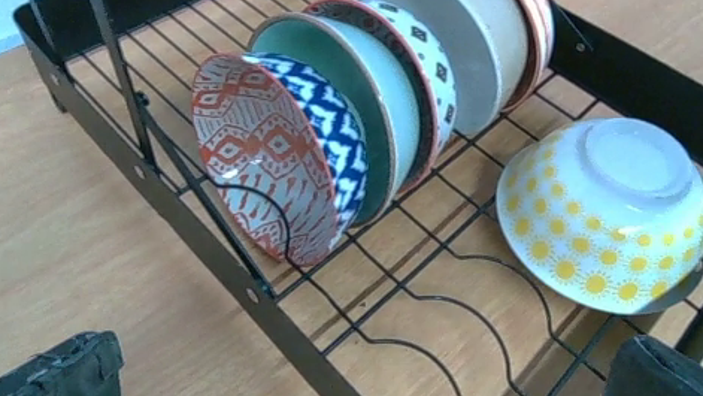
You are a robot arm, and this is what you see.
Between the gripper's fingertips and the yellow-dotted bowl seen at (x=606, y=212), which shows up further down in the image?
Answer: the gripper's fingertips
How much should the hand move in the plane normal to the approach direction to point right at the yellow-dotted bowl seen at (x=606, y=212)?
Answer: 11.8 centimeters to the right; 7.6 centimeters down
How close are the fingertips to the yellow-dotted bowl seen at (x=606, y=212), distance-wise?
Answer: 22.7 centimeters
